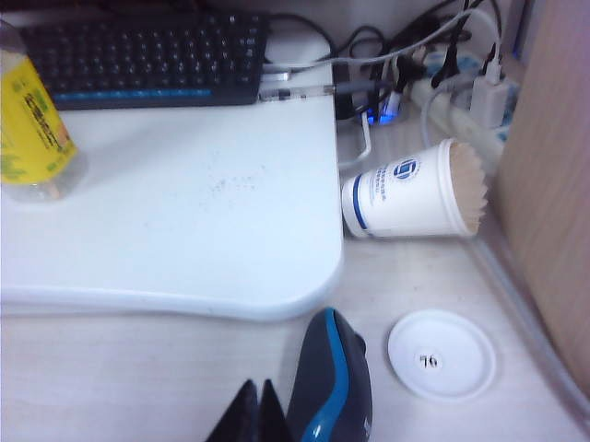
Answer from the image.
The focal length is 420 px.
Q1. what depth is pixel [414, 94] at
(Unit: inches) Round it.
A1. Roughly 20 in from the viewpoint.

Q2. Please determine whether pixel [4, 272] is closer to the camera than pixel [404, 17].
A2. Yep.

Q3. Say the depth of pixel [421, 363]. (Unit: inches) Round it.
A3. Depth: 11 in.

Q4. Pixel [478, 196] is less than 5 in from camera, true?
A4. Nope.

Q5. Of pixel [217, 100] and pixel [518, 136], which lies nearer to the camera?
A5. Pretty sure it's pixel [518, 136].

